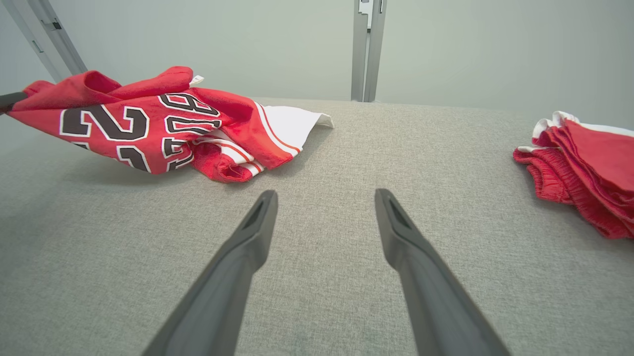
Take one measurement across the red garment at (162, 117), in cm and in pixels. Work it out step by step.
Physical size ≈ 13.5 cm
Edges: (144, 170), (180, 66)
Size in pixels = √((180 - 144)² + (170 - 66)²) = 110 px
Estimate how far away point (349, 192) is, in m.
0.27
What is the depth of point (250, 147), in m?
0.27
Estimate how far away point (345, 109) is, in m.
0.43
